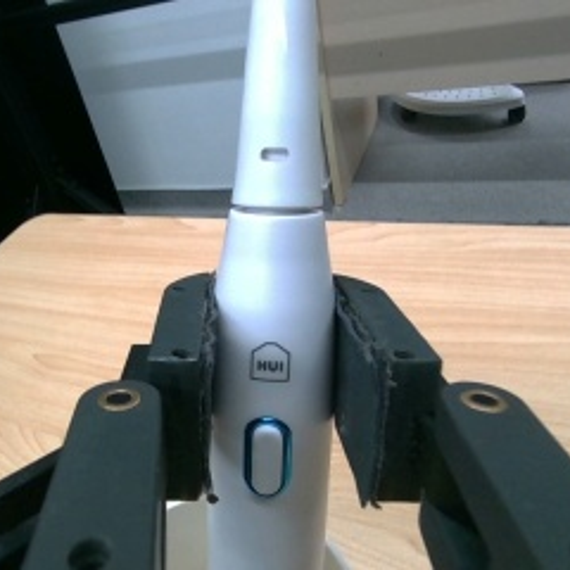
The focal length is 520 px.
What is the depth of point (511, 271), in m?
0.325
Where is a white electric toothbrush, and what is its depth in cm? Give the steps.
Location: (271, 279)
Opposite edges: (217, 283), (331, 286)
Apparent span = sqrt((331 - 217)^2 + (286 - 283)^2) = 114 px
True span: about 2.0 cm
Depth = focal length * true span / apparent span = 520 * 2.0 / 114 = 9.1 cm
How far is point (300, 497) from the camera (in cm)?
9.4
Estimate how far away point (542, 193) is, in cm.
126.1
